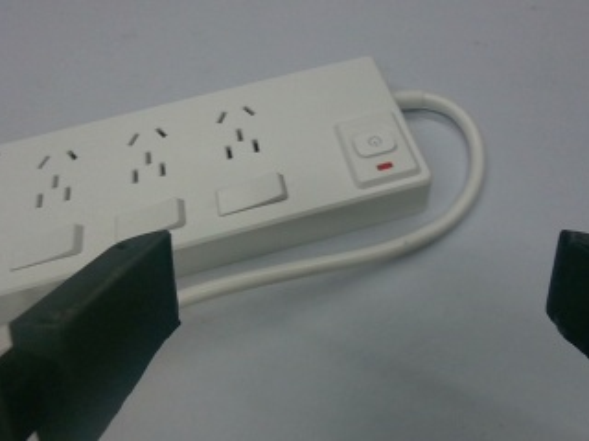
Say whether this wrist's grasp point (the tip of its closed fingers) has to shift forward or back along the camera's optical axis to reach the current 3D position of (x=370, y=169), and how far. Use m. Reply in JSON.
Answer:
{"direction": "forward", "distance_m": 0.058}

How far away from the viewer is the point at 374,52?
24.6 centimetres

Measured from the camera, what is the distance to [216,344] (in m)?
0.169

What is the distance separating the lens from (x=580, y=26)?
0.765ft

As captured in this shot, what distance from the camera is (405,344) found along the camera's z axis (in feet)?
0.517

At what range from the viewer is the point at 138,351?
0.079 metres

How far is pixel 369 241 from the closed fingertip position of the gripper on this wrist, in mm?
73

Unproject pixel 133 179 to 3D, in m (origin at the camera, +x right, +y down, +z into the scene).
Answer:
(-0.073, -0.019, 0.188)

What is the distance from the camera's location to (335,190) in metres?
0.169

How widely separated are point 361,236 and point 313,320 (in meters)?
0.045

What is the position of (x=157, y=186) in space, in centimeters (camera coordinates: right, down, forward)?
(-6.1, -1.5, 18.3)

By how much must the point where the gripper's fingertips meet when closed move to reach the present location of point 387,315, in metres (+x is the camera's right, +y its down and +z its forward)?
(0.022, 0.033, 0.053)

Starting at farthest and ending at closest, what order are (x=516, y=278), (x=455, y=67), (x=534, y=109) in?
(x=455, y=67)
(x=534, y=109)
(x=516, y=278)

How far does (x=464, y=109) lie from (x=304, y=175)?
0.346 feet

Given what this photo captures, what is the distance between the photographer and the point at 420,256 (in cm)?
17.5

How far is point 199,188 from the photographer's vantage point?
17.9 centimetres

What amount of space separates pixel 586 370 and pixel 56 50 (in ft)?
1.176

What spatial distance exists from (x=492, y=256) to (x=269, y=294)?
0.099m

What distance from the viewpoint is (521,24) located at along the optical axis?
0.790 ft

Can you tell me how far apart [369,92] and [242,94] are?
64 mm

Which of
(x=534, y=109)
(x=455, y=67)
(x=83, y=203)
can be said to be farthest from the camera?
(x=455, y=67)

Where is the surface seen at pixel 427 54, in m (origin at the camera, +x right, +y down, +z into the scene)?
(0.082, -0.102, 0.239)

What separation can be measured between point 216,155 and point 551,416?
6.74 inches

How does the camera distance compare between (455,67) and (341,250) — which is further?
(455,67)

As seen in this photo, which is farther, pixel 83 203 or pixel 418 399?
pixel 83 203

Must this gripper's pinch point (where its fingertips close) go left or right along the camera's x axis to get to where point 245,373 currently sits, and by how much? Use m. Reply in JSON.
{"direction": "left", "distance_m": 0.036}

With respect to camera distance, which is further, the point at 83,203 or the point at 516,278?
the point at 83,203
